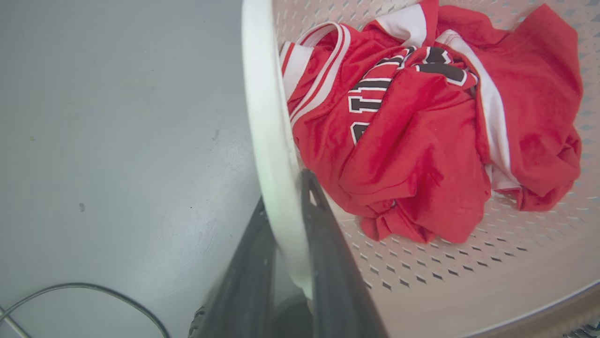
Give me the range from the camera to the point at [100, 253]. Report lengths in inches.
12.8
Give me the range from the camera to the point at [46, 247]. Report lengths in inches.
12.8
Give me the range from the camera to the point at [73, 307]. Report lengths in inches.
13.1
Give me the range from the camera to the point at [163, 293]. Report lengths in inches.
13.2
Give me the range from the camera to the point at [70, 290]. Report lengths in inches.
13.1
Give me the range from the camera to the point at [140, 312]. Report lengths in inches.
13.0
